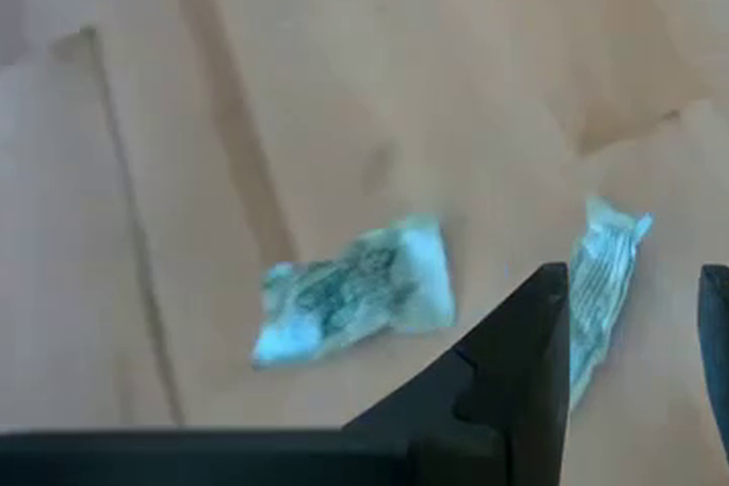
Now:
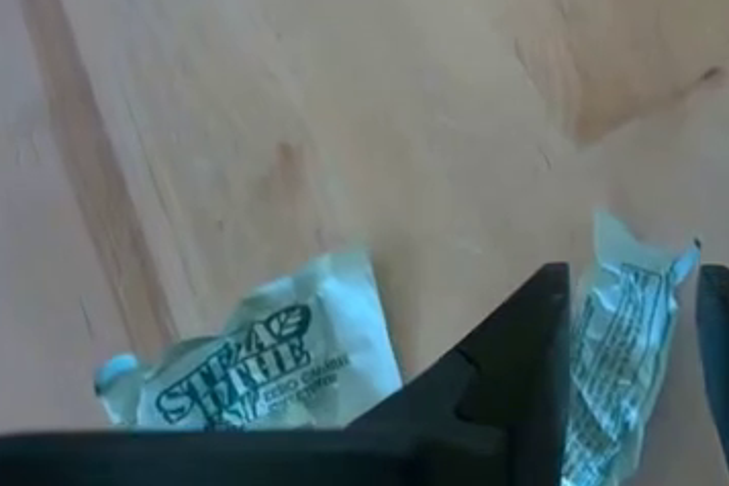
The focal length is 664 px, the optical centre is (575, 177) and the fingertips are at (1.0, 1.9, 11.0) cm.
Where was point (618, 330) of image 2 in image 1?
[599, 268]
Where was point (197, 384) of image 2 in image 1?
[319, 292]
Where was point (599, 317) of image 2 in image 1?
[587, 261]
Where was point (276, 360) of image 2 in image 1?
[371, 282]
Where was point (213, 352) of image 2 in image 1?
[329, 273]
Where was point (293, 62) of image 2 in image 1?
[387, 92]
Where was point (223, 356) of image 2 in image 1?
[336, 276]
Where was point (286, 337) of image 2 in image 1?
[378, 269]
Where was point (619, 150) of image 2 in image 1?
[608, 159]
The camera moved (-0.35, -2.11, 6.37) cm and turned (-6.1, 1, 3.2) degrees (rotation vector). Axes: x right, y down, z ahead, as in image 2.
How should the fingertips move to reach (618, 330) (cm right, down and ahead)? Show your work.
Same point in image 1: (599, 268)
Lens distortion: small
Without the rotation = (599, 268) rotated by (6.1, -1, -3.2) degrees = (590, 196)
Disparity in y = 196 − 330 = -134 px
Pixels from centre = 196 − 177 = 19 px
Depth = (focal length × move down − pixels from centre × move ahead) ÷ disparity = (664 × (-2.11) − 19 × 6.37) ÷ (-134) = (-1401.04 − 121.03) ÷ (-134) = -1522.07 ÷ (-134) = 11.4 cm
Right of the camera = (x − centre x) × depth ÷ focal length = (618 − 575) × 11.4 ÷ 664 = 0.7 cm
Down from the camera = (y − centre y) × depth ÷ focal length = (330 − 177) × 11.4 ÷ 664 = 2.6 cm
From the fingertips = (right, down, depth) − fingertips = (0.7, 2.6, 11.4) − (1.0, 1.9, 11.0) = (-0.3, 0.7, 0.4) cm
Would the fingertips close on that exact spot? yes
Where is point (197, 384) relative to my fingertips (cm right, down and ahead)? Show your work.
Same point in image 1: (319, 292)
Lens distortion: small
Without the rotation = (319, 292) rotated by (6.1, -1, -3.2) degrees = (314, 235)
Disparity in y = 235 − 384 = -149 px
Pixels from centre = 235 − 177 = 58 px
Depth = (focal length × move down − pixels from centre × move ahead) ÷ disparity = (664 × (-2.11) − 58 × 6.37) ÷ (-149) = (-1401.04 − 369.46) ÷ (-149) = -1770.5 ÷ (-149) = 11.9 cm
Right of the camera ≈ -6.9 cm
Down from the camera ≈ 3.8 cm
From the fingertips = (right, down, depth) − fingertips = (-6.9, 3.8, 11.9) − (1.0, 1.9, 11.0) = (-7.9, 1.9, 0.9) cm
Would the fingertips close on that exact spot? no
